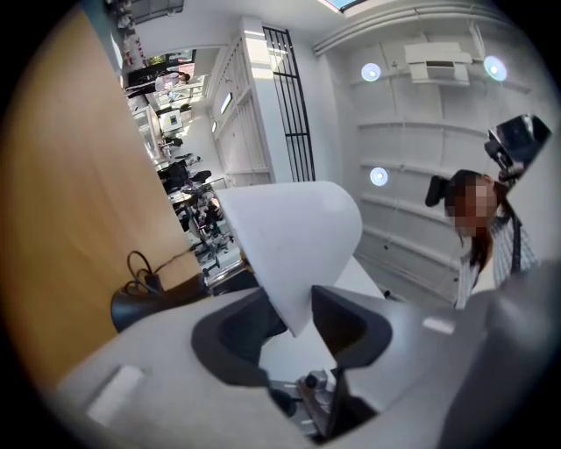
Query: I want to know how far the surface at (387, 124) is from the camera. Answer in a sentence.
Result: Seen from the camera, the surface at (387, 124) lies at a depth of 2.83 meters.
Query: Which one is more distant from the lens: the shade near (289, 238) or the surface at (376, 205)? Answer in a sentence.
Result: As for the shade near (289, 238) and the surface at (376, 205), the farther away is the surface at (376, 205).
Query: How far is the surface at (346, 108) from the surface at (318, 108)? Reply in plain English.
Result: Straight-line distance, the surface at (346, 108) to the surface at (318, 108): 1.36 meters.
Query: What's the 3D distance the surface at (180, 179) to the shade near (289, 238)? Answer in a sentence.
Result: The distance of the surface at (180, 179) from the shade near (289, 238) is about 2.97 meters.
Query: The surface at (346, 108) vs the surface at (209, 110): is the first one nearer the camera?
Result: yes
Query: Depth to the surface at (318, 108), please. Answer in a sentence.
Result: The estimated depth of the surface at (318, 108) from the camera is 2.78 meters.
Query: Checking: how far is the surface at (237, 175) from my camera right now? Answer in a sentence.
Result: The distance between the lens and the surface at (237, 175) is 4.43 meters.
